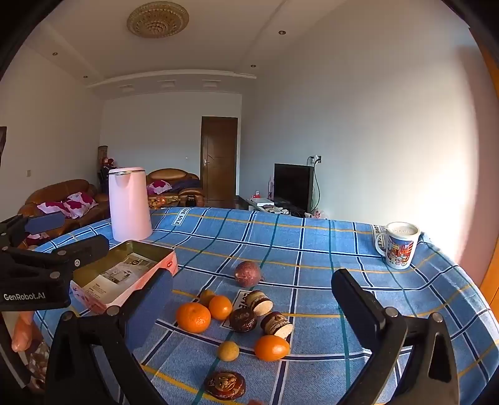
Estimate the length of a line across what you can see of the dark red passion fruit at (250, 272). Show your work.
Physical span ≈ 4.8 cm
Edges: (233, 276), (261, 271)
Span in pixels = √((261 - 233)² + (276 - 271)²) = 28 px
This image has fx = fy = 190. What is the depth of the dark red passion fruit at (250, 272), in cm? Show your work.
Depth = focal length × physical span / span in pixels = 190 × 4.8 / 28 = 32.6 cm
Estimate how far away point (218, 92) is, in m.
3.94
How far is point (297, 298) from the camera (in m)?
0.29
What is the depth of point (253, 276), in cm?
31.5
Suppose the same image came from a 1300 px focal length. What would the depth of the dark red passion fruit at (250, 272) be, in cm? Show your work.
Depth = focal length × physical span / span in pixels = 1300 × 4.8 / 28 = 222.9 cm
